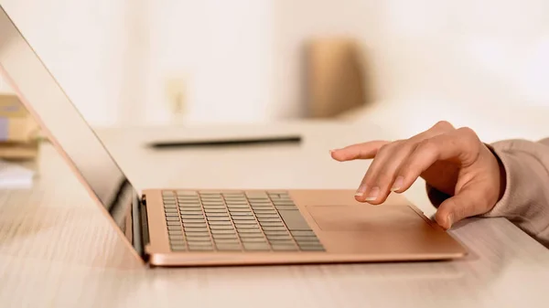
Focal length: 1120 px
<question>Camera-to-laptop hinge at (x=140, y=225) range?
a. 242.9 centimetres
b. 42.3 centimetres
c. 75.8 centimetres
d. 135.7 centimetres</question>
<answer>c</answer>
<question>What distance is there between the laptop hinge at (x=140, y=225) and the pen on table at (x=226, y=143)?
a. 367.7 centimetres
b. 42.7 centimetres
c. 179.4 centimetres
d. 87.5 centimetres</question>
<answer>b</answer>
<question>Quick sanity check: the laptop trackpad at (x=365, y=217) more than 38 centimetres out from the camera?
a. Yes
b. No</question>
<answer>a</answer>
